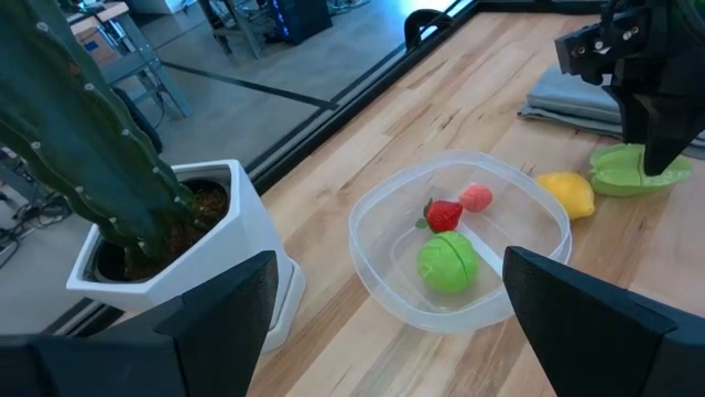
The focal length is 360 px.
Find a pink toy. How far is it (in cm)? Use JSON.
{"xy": [476, 196], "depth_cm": 36.0}
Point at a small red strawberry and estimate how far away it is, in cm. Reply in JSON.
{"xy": [442, 211], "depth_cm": 34.6}
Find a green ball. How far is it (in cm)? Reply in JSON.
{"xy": [446, 258], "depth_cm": 29.3}
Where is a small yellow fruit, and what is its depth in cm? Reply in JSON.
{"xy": [566, 185], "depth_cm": 32.6}
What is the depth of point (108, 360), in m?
0.04
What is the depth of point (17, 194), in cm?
250.0
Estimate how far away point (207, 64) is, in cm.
393.3
